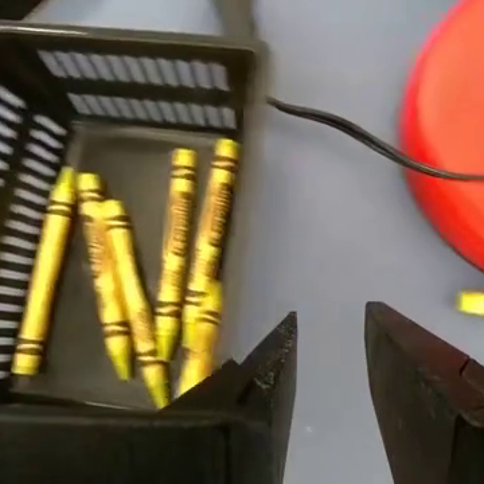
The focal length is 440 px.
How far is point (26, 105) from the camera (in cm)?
17.9
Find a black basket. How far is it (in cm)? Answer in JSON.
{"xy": [94, 98], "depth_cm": 18.9}
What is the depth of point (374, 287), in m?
0.186
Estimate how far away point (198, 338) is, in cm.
16.0
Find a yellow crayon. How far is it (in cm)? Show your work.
Pixel: (58, 214)
Opposite edges: (24, 374), (68, 167)
Apparent size = √((68 − 24)² + (374 − 167)²) = 212 px
Physical size ≈ 9.2 cm
Depth = focal length × physical size / apparent size = 440 × 9.2 / 212 = 19.1 cm
